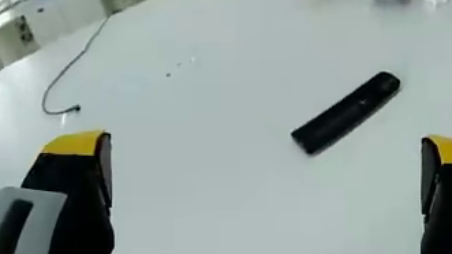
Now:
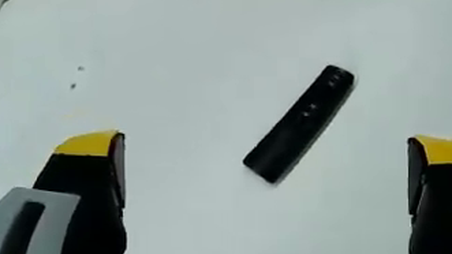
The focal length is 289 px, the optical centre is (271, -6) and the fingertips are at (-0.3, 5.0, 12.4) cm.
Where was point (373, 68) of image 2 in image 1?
[421, 79]
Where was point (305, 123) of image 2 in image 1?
[350, 113]
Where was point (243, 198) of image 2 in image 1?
[284, 165]
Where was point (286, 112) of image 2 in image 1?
[337, 102]
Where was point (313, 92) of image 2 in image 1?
[363, 90]
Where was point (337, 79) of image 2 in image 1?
[386, 82]
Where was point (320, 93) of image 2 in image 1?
[369, 92]
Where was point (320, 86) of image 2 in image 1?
[370, 87]
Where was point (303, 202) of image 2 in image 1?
[336, 175]
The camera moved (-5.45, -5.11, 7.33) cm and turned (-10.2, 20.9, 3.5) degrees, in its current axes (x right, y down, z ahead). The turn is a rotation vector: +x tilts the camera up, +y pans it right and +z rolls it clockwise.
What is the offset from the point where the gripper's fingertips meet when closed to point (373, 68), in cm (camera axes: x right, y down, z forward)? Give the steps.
Match in image 1: (421, 79)
Lens distortion: too large to triangulate
Estimated depth ≈ 32.1 cm
Right of the camera ≈ 12.2 cm
Down from the camera ≈ 8.9 cm
Offset = (right, down, depth) − fingertips = (12.2, 8.9, 32.1) − (-0.3, 5.0, 12.4) = (12.5, 3.9, 19.7) cm
If I closed now, would that point be between the fingertips? no
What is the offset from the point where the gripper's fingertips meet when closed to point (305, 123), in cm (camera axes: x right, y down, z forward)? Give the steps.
Match in image 1: (350, 113)
Lens distortion: significant, but it mostly cancels in the depth
Without the rotation = (350, 113) rotated by (10.2, -20.9, -3.5) degrees = (246, 52)
Shift in y = 52 − 123 = -71 px
Pixels from centre = 52 − (-6) = 58 px
Depth = (focal length × move down − pixels from centre × move ahead) ÷ shift = (289 × (-5.11) − 58 × 7.33) ÷ (-71) = (-1476.79 − 425.14) ÷ (-71) = -1901.93 ÷ (-71) = 26.8 cm
Right of the camera ≈ 3.4 cm
Down from the camera ≈ 13.0 cm
Offset = (right, down, depth) − fingertips = (3.4, 13.0, 26.8) − (-0.3, 5.0, 12.4) = (3.7, 8.0, 14.4) cm
If I closed now, would that point be between the fingertips? no
